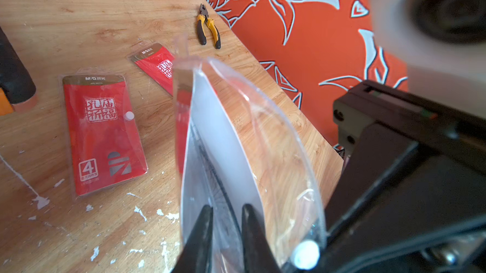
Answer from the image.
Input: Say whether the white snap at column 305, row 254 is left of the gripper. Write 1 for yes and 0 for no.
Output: 0
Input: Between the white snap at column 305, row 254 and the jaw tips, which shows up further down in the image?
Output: the white snap at column 305, row 254
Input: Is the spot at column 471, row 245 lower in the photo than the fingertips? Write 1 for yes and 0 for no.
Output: 1
